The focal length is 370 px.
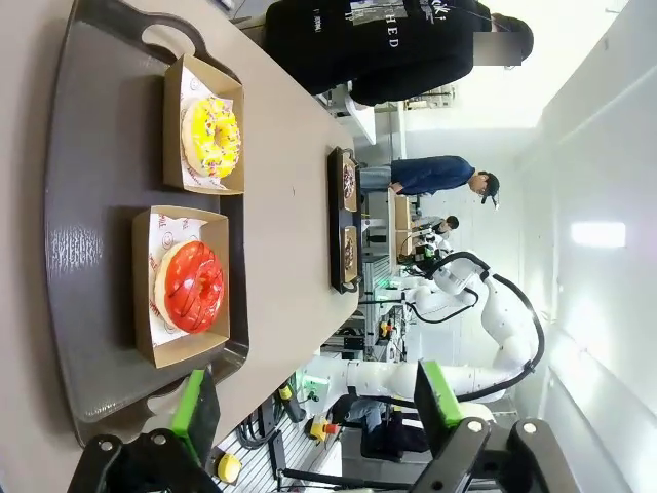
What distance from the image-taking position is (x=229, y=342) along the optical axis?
46.8 cm

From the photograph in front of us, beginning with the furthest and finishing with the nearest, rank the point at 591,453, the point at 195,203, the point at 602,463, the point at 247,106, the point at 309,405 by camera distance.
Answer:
the point at 591,453
the point at 602,463
the point at 309,405
the point at 247,106
the point at 195,203

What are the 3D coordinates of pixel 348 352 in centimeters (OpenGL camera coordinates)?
(15.8, -76.5, -272.4)

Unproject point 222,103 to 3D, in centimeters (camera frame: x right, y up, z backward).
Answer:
(-12.3, 17.2, -39.8)

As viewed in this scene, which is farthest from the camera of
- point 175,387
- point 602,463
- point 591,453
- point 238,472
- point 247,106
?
point 591,453

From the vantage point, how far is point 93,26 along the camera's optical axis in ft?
0.787

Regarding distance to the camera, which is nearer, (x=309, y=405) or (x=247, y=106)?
(x=247, y=106)

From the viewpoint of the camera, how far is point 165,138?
34.3 cm

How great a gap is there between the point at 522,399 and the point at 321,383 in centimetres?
439.3

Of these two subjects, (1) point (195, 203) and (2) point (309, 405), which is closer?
(1) point (195, 203)

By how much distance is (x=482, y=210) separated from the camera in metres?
4.427

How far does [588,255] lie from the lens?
2.915 metres

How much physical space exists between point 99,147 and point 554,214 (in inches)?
173.93

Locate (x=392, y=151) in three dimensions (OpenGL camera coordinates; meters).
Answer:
(0.804, 1.230, -4.429)

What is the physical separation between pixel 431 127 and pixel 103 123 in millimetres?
4663

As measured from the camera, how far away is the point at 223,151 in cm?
39.8

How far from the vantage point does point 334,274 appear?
94.1cm

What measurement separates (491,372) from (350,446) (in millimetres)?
2995

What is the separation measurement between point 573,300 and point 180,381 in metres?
3.892

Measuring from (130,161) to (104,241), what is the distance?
0.081m

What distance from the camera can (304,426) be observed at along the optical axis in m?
1.156

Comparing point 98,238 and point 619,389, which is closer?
point 98,238

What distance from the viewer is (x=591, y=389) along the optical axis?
258.3 cm
